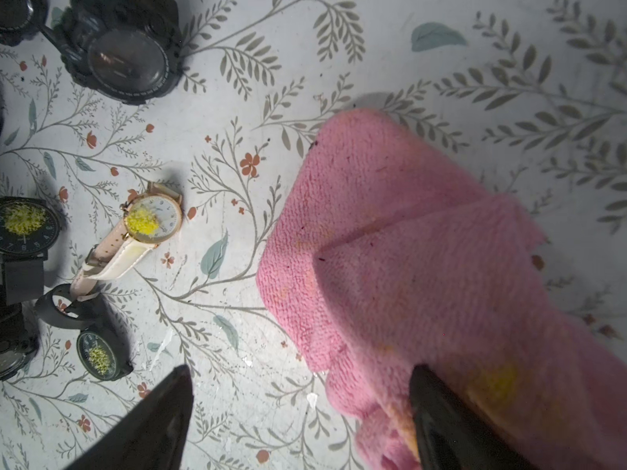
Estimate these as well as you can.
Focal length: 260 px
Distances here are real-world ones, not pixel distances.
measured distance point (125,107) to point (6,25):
11.2 cm
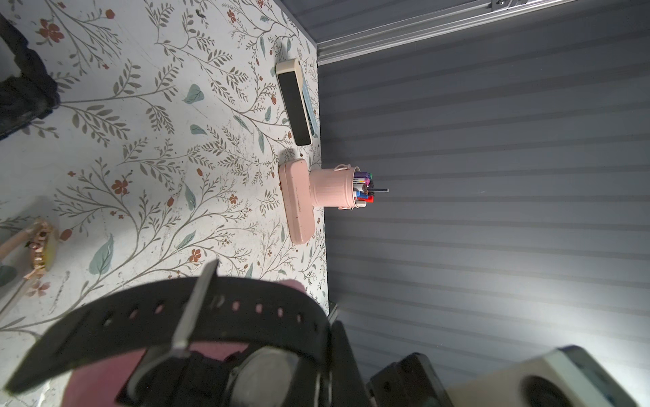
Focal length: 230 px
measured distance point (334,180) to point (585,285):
60.2 cm
